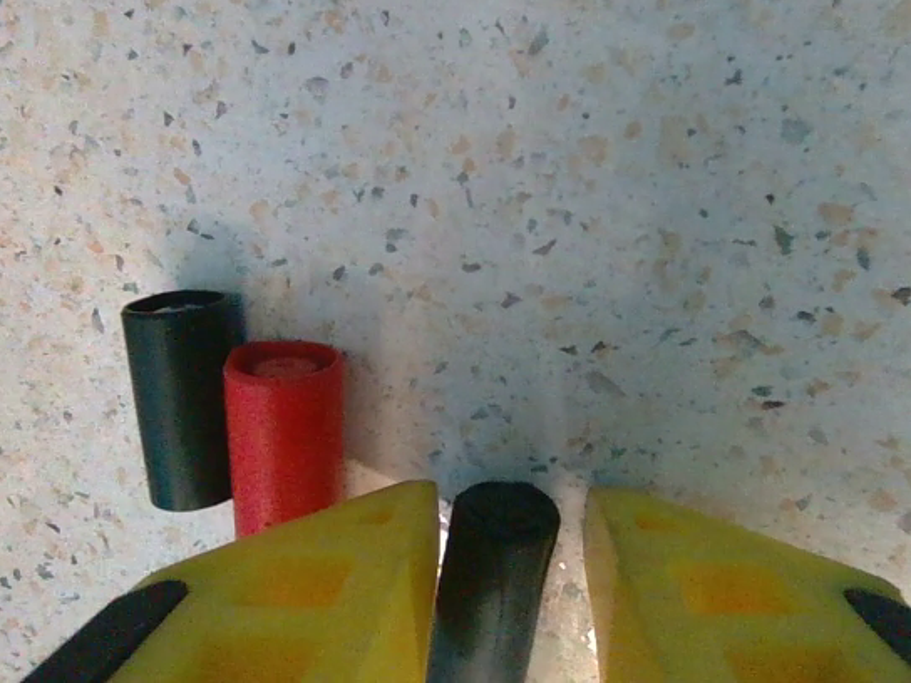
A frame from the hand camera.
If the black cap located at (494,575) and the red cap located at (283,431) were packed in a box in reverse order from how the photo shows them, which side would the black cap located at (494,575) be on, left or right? left
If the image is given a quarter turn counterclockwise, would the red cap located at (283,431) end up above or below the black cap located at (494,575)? below
